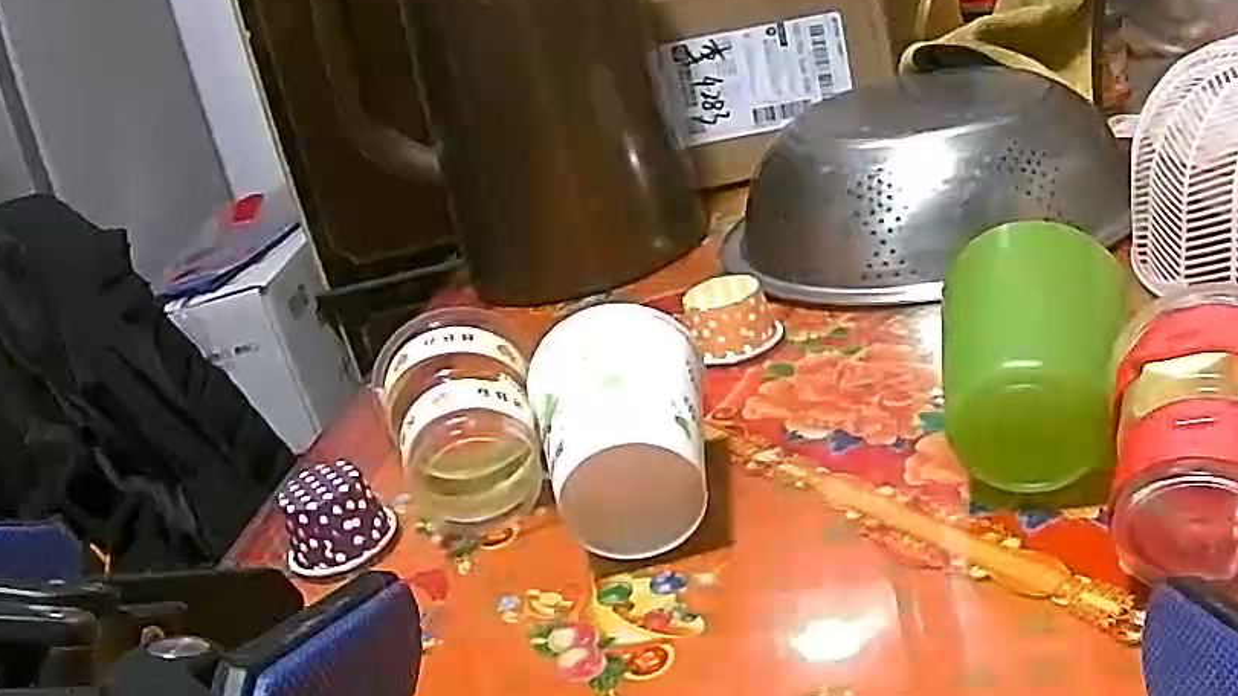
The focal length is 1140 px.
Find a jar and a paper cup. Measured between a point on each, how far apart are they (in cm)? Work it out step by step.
Jar: pixel (446, 379), depth ≈ 42.9 cm
Paper cup: pixel (615, 373), depth ≈ 39.7 cm
Gap in the image plane ≈ 7.2 cm
Depth gap = 42.9 − 39.7 = 3.2 cm
Distance = √(gap in the image plane² + depth gap²) = √(7.2² + 3.2²) = 7.9 cm
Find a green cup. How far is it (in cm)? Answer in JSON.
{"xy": [1031, 296], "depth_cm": 37.8}
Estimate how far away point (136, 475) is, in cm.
102.7
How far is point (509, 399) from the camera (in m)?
0.427
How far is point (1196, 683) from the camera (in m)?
0.113
